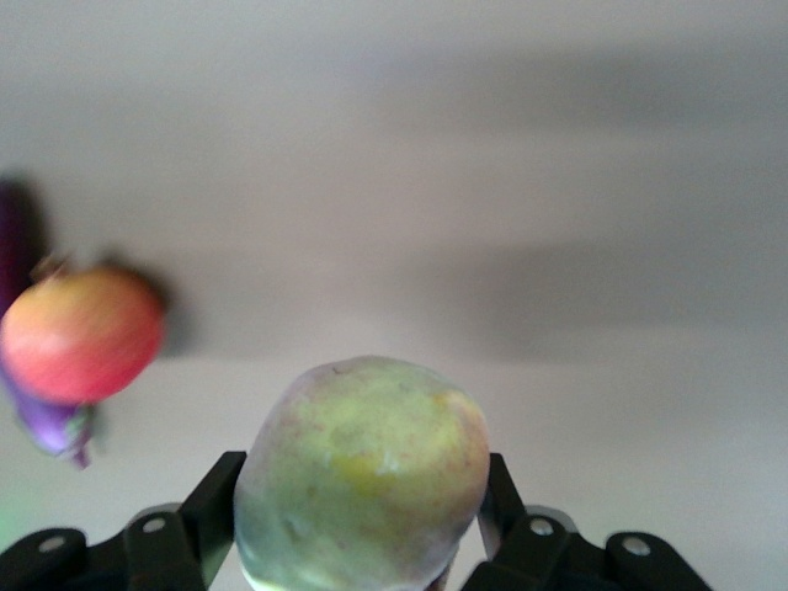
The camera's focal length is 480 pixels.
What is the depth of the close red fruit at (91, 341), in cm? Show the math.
True span ≈ 7.2 cm
Opposite edges: (34, 284), (131, 381)
Span in pixels = √((131 − 34)² + (381 − 284)²) = 137 px
Depth = focal length × true span / span in pixels = 480 × 7.2 / 137 = 25.2 cm
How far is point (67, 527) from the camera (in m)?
0.48
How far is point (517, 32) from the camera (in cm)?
20.9
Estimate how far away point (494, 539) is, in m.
0.13
